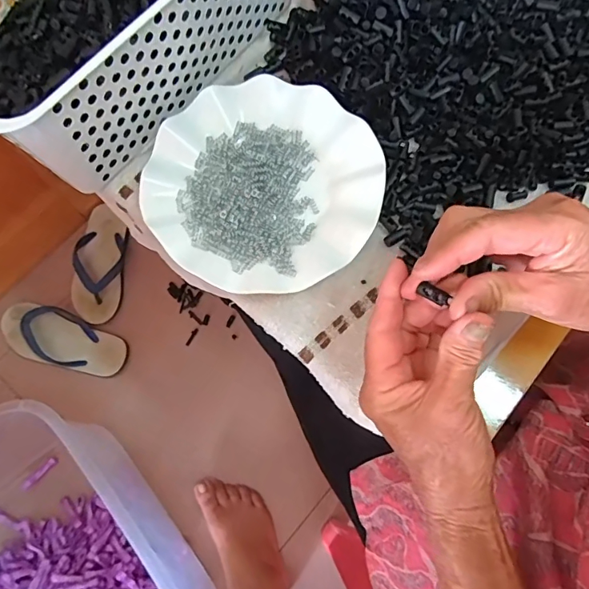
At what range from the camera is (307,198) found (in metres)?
0.374

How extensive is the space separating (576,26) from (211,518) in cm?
77.8

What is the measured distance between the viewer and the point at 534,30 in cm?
39.9

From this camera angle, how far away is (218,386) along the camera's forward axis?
859 mm

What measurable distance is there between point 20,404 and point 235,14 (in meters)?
0.508

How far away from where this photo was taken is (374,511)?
0.405 m

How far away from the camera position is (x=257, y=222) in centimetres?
36.1

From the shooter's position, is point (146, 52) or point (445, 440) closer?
point (445, 440)

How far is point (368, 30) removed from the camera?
37.8 cm

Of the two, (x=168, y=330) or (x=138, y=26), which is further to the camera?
(x=168, y=330)

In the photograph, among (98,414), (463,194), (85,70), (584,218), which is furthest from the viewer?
(98,414)

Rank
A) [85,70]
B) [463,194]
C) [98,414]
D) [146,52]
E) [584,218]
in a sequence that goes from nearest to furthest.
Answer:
[584,218], [85,70], [146,52], [463,194], [98,414]

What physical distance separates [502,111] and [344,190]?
152mm

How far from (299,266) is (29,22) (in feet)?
1.022

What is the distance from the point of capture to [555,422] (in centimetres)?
32.7

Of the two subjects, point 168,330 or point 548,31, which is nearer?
point 548,31

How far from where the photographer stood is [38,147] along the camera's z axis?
0.977ft

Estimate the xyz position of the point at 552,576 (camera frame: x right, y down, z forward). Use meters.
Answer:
(0.161, 0.176, 0.283)

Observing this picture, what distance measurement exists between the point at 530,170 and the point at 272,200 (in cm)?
21.4

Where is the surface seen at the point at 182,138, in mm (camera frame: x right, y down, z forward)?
(-93, -130, 376)

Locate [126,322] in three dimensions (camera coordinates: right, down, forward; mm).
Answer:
(-314, 53, 843)

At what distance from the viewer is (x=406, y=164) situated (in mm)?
381

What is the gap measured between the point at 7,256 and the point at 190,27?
2.323 ft
